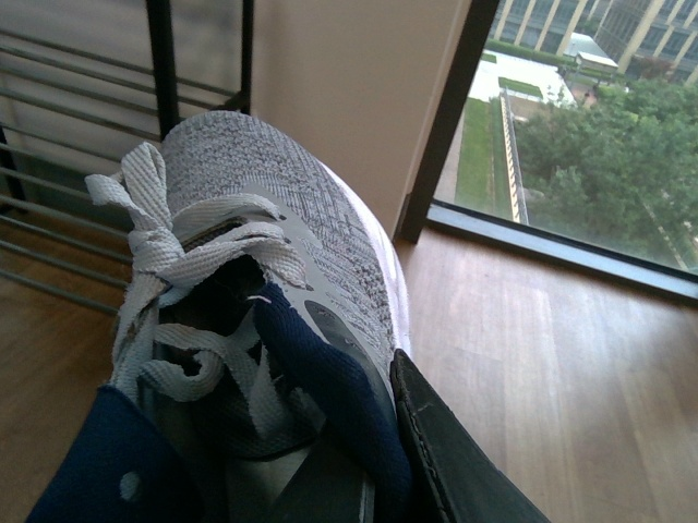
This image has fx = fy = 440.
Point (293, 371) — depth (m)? 0.07 meters
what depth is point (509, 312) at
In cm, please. 92 centimeters
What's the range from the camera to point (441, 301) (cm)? 90 centimeters
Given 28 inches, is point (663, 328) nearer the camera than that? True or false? False
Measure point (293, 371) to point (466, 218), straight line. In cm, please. 118 centimeters
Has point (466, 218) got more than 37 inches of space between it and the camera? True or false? True
